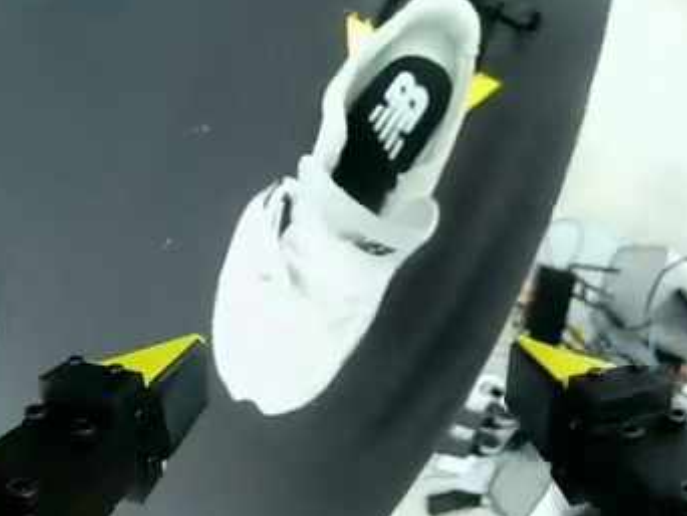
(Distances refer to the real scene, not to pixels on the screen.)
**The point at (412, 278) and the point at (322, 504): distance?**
21.3 centimetres.

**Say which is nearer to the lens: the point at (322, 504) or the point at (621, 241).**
The point at (322, 504).

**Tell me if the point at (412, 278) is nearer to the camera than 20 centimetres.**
Nope.

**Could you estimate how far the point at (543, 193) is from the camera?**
32.5 centimetres.

